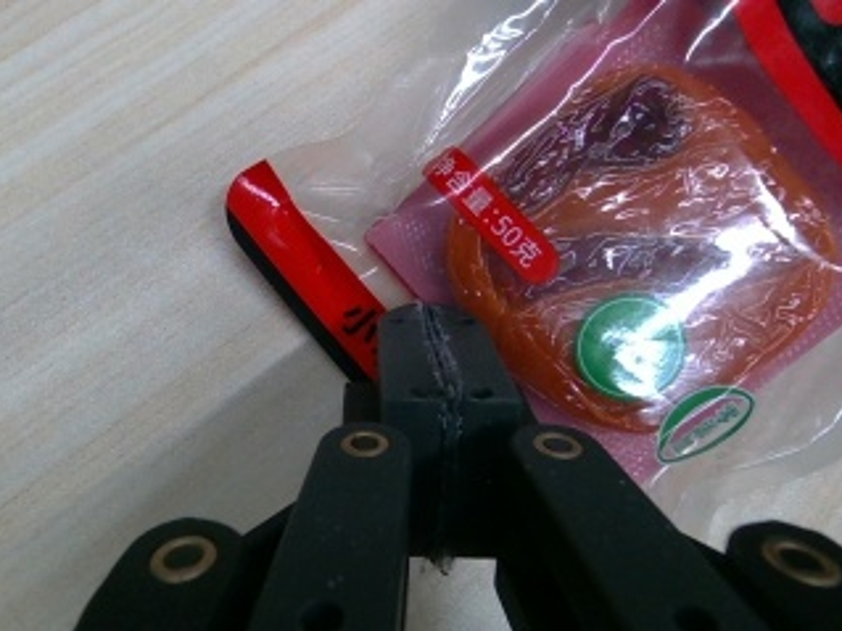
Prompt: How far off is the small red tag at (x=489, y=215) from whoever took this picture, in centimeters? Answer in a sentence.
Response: From the viewpoint of this photo, the small red tag at (x=489, y=215) is 9.2 cm away.

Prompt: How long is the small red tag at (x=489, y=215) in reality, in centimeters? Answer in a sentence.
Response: Tip to tip, the small red tag at (x=489, y=215) measures about 2.7 cm.

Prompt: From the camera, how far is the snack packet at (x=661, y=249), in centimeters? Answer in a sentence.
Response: Relative to the camera, the snack packet at (x=661, y=249) sits at a depth of 8.9 cm.

